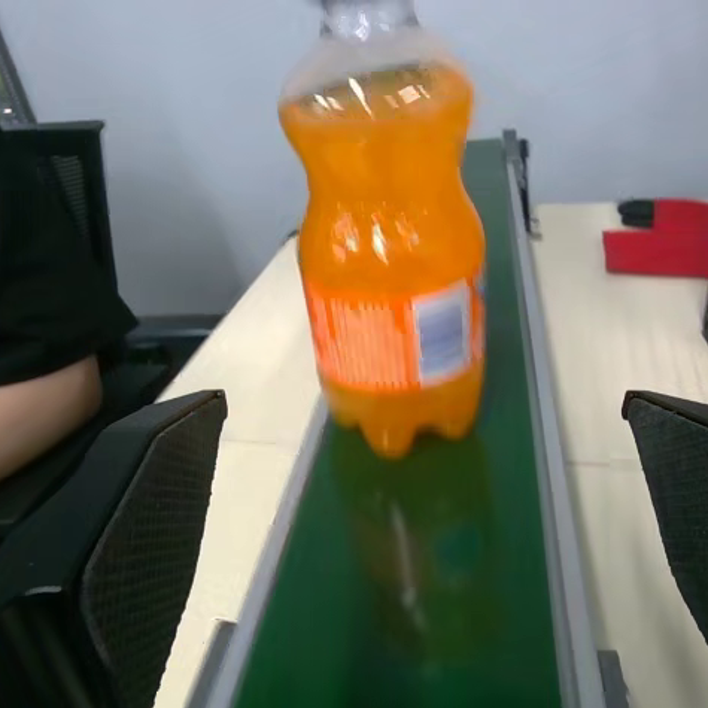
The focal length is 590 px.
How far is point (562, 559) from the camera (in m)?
0.16
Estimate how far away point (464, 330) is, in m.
0.20
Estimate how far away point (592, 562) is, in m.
0.23
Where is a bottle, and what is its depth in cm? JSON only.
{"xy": [376, 105], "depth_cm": 17.0}
